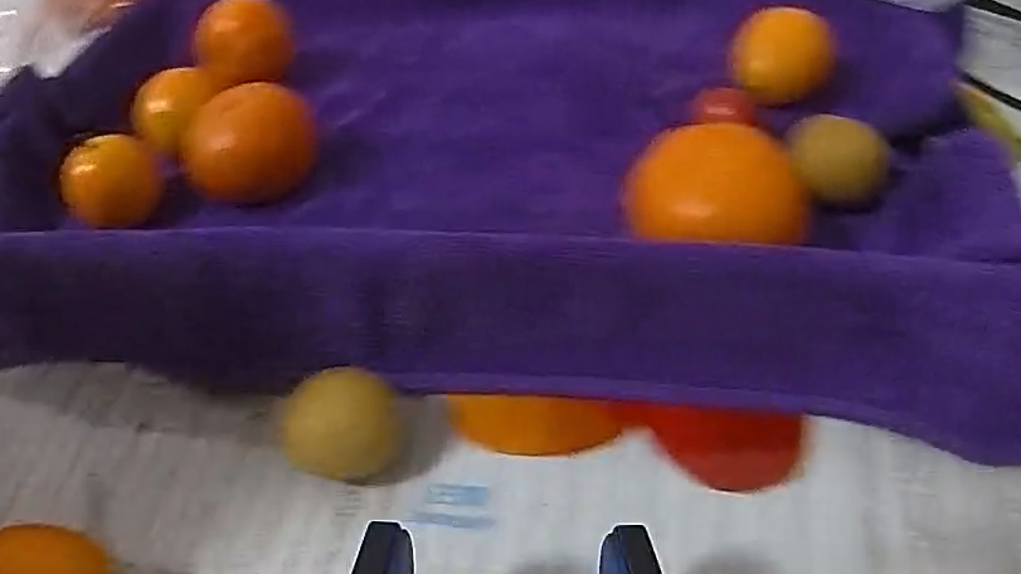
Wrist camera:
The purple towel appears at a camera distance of 27.1 cm.
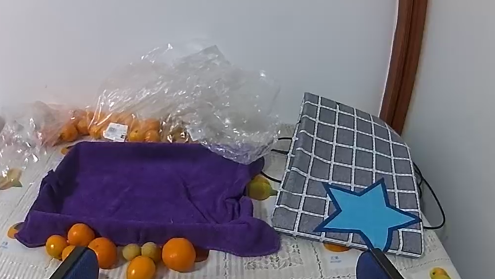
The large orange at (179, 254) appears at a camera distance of 35.5 cm.
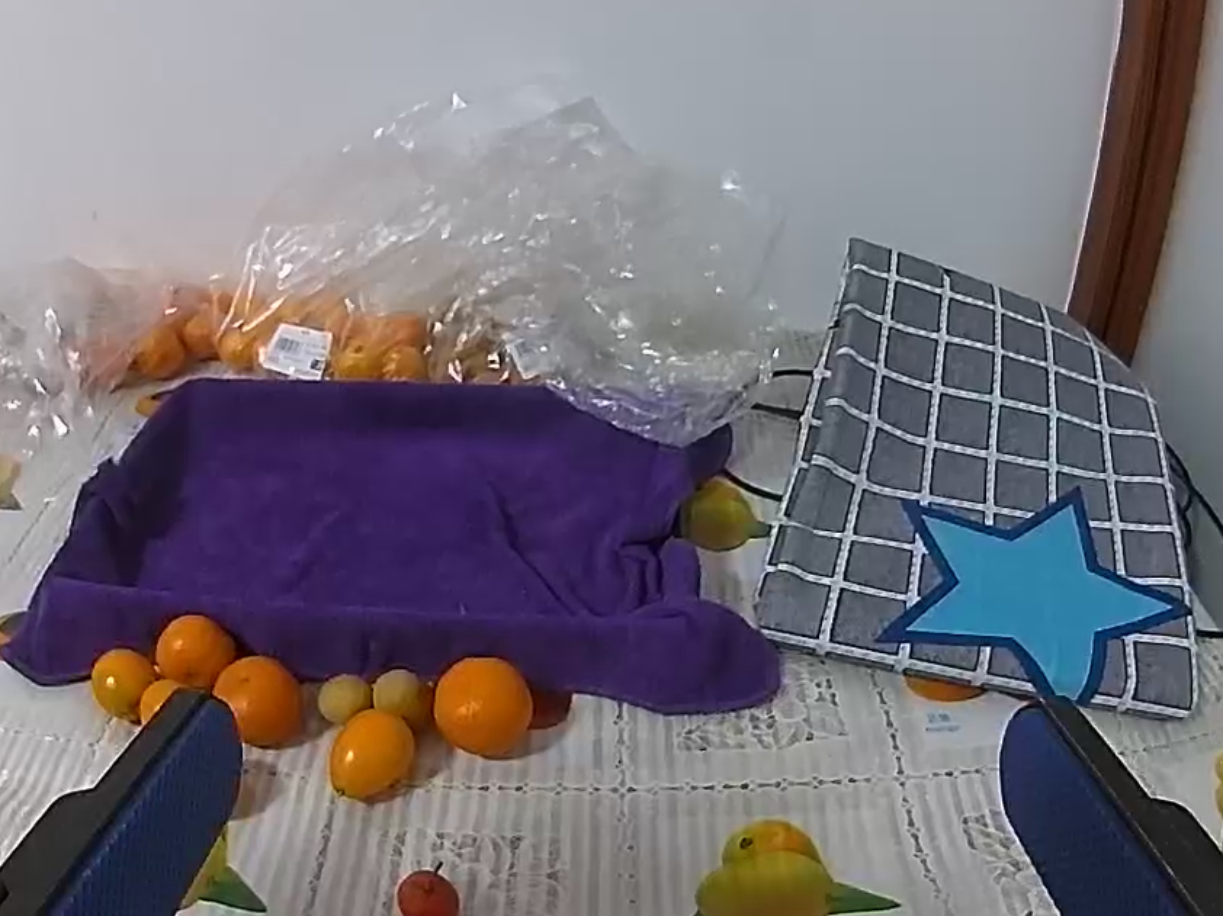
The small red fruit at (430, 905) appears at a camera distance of 29.3 cm.
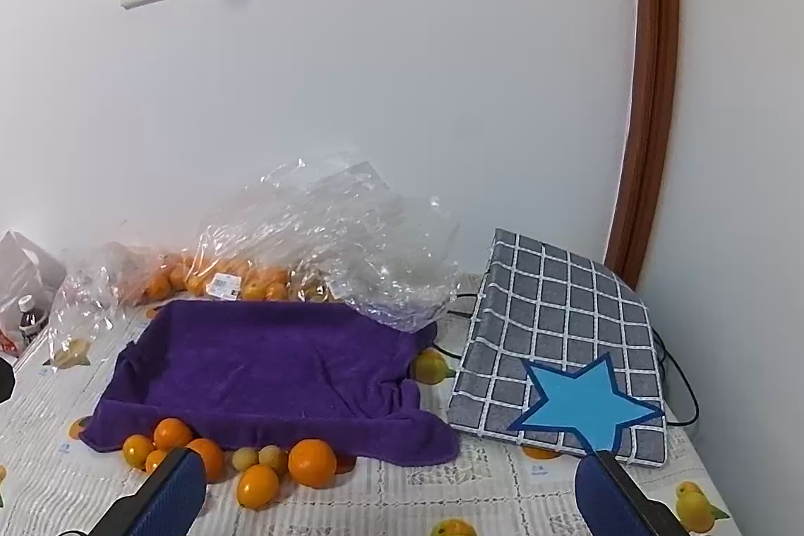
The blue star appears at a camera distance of 42.7 cm.
